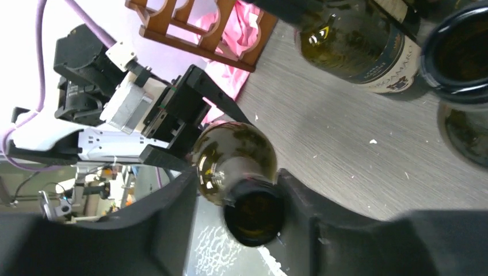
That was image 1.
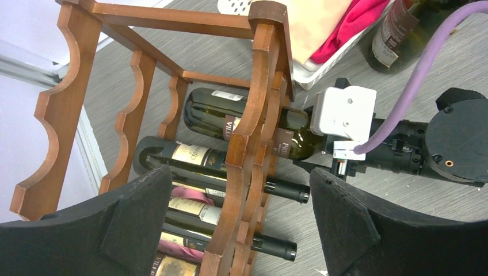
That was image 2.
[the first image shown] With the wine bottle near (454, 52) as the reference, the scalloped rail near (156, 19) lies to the left in the picture.
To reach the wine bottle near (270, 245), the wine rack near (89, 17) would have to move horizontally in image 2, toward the right.
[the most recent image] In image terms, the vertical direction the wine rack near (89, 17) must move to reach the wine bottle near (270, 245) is down.
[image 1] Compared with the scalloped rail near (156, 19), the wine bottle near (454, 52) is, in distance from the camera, closer.
